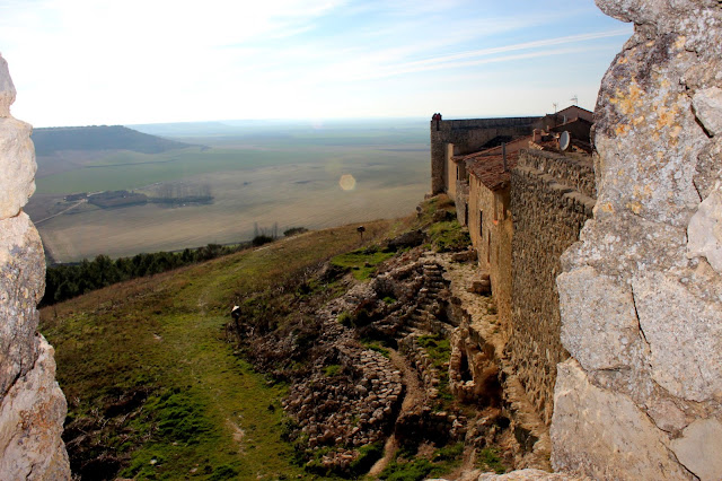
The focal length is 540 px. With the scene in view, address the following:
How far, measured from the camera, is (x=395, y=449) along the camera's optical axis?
13422mm

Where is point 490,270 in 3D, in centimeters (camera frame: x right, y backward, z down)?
(405, -1695, 94)

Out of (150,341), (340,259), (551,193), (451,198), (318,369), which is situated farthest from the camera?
(451,198)

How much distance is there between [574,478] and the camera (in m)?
3.07

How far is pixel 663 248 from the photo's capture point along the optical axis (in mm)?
2605

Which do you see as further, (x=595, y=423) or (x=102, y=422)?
(x=102, y=422)

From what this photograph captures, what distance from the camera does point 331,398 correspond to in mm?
16250

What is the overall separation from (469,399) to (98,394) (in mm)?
12952

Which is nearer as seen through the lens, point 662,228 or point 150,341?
point 662,228

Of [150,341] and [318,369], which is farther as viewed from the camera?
[150,341]

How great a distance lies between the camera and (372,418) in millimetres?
14539

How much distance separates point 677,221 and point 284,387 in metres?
17.3

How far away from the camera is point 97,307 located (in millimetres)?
29984

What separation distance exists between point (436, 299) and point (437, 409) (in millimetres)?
5951

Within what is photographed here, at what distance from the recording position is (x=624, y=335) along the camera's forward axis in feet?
9.18

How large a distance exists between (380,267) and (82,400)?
1335 cm

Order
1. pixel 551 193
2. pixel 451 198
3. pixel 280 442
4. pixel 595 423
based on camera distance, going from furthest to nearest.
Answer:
pixel 451 198 > pixel 280 442 > pixel 551 193 > pixel 595 423

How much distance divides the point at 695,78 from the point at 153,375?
2049 cm

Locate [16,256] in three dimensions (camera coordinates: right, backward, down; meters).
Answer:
(-1.76, -2.76, 0.08)

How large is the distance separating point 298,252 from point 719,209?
36.1m

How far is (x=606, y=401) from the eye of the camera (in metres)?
2.93

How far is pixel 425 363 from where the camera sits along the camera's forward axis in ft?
52.1

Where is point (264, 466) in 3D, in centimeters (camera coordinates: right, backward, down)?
(-253, -1422, 594)
